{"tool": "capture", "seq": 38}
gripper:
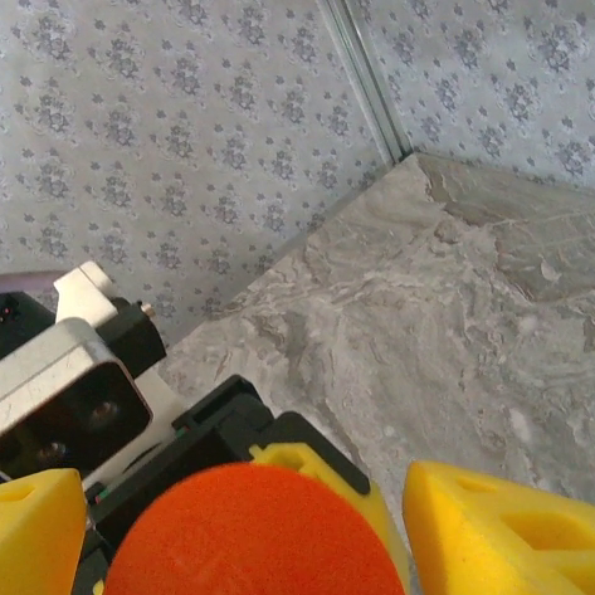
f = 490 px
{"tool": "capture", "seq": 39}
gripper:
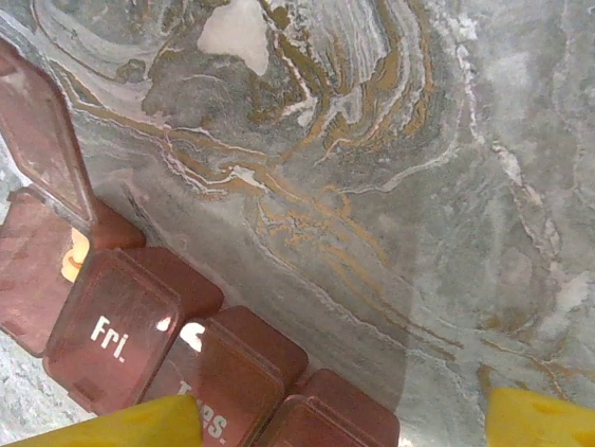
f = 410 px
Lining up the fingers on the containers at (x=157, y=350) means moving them 4.3 cm left and 1.1 cm up.
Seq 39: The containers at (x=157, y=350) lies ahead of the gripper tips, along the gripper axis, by 0.8 cm.
